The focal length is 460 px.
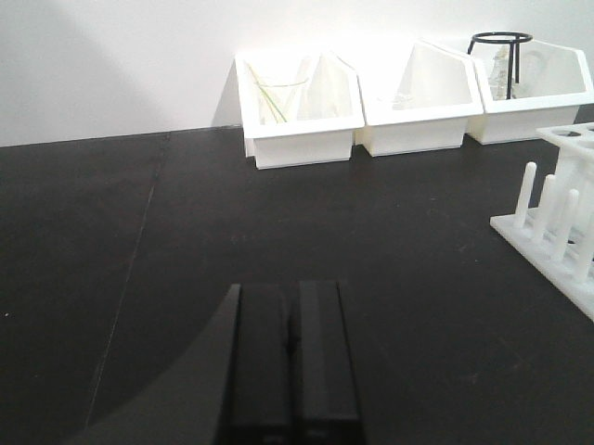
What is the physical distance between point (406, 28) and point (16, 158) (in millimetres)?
663

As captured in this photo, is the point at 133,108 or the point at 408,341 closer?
the point at 408,341

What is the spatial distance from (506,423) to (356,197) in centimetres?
29.9

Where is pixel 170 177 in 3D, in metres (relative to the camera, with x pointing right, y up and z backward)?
(-0.154, 0.032, -0.617)

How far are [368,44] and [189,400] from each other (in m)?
0.776

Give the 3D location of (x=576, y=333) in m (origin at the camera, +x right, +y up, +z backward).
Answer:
(0.210, -0.095, -0.328)

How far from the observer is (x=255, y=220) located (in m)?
0.502

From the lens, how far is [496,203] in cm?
49.9

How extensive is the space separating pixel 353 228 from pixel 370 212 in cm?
3.9

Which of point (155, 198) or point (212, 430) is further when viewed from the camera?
point (155, 198)

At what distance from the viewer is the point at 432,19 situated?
0.765 m

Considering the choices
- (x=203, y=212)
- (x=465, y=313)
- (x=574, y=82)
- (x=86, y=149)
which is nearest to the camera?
(x=465, y=313)

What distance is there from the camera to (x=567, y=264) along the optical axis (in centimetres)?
38.1

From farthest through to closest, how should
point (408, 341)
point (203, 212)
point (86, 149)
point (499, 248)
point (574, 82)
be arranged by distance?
point (86, 149) → point (574, 82) → point (203, 212) → point (499, 248) → point (408, 341)

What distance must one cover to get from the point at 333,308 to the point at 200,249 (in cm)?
37.0

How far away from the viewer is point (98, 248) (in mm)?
470

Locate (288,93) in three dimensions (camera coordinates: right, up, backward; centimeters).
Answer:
(0.7, 18.4, -77.3)

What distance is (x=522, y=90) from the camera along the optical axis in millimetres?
729

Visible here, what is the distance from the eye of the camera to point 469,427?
270 millimetres

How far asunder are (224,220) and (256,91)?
0.700 feet

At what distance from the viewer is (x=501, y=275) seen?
39.0cm

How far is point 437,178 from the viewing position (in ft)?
1.851

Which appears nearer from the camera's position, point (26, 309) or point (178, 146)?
point (26, 309)
